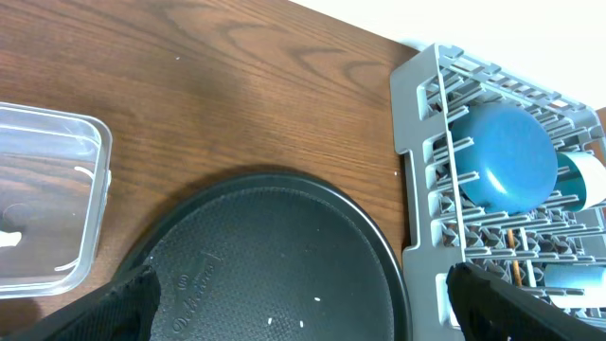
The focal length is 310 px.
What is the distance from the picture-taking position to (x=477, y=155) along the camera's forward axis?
458 millimetres

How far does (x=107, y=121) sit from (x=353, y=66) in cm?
37.5

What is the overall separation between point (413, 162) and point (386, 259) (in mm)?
150

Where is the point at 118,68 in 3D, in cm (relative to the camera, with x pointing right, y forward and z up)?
(-21.7, 35.5, 11.9)

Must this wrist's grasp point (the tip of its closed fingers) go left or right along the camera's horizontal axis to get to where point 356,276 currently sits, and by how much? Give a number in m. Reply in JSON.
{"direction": "right", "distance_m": 0.069}

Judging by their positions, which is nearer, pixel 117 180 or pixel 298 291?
pixel 117 180

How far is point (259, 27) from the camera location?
1.514 feet

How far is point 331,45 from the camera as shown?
1.695 feet

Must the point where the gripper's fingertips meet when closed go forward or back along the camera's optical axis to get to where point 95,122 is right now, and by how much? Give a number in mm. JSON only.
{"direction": "forward", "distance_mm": 145}

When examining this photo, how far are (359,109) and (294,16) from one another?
18.4 centimetres

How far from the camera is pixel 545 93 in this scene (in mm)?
603

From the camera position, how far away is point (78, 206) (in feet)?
0.98

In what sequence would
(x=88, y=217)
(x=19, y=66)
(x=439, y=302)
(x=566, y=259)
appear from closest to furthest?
(x=88, y=217)
(x=19, y=66)
(x=439, y=302)
(x=566, y=259)

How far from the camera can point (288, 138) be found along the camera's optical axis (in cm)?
42.8

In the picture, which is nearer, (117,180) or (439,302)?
(117,180)

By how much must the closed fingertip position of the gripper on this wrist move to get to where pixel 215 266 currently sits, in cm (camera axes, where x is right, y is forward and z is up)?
(-9.8, 24.3, -7.2)

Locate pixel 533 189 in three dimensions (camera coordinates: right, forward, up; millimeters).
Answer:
(351, 469, -29)

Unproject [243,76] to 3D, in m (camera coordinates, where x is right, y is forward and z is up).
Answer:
(-0.085, 0.425, 0.131)

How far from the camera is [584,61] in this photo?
63.9cm

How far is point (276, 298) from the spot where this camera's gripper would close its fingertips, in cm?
28.7

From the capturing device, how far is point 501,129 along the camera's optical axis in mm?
473

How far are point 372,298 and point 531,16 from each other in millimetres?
547

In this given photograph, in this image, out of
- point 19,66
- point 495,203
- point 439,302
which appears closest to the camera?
point 19,66

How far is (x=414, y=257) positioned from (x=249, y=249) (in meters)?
0.23

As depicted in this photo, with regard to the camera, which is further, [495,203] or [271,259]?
[495,203]

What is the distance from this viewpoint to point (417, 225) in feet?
1.44

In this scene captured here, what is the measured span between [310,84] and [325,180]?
0.15 m
